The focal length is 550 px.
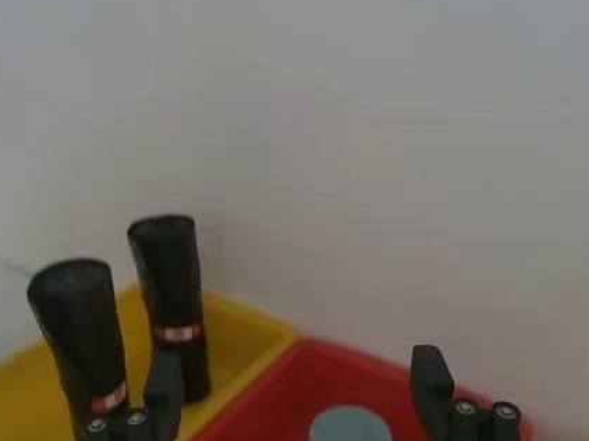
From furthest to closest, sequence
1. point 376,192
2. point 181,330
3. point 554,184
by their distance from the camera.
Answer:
point 181,330, point 376,192, point 554,184

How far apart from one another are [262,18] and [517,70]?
0.538 feet

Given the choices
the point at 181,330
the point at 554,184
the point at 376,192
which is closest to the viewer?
the point at 554,184

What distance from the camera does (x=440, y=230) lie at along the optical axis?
341 millimetres

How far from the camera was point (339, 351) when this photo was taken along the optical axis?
408mm

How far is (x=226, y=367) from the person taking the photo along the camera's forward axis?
19.04 inches

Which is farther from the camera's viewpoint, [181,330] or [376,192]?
[181,330]

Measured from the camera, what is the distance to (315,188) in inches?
14.93

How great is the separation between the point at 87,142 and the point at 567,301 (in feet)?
1.367

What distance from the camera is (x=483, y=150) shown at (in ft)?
1.030

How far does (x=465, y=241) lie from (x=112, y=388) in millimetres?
246

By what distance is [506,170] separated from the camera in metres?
0.310

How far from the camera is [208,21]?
389 mm

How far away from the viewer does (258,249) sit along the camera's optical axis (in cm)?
42.9

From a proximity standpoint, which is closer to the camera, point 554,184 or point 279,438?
point 554,184

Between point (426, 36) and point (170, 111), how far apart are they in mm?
211

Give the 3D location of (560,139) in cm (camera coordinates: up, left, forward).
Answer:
(4.1, -13.7, 29.1)

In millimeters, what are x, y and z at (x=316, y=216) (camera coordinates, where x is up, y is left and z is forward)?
(3, -15, 386)

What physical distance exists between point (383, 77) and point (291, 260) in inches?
5.95

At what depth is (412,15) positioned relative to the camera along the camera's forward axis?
31.3 cm

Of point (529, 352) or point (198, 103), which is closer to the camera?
point (529, 352)

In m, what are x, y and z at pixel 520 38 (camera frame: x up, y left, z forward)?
(0.092, -0.114, 0.288)

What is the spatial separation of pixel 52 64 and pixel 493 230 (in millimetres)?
409
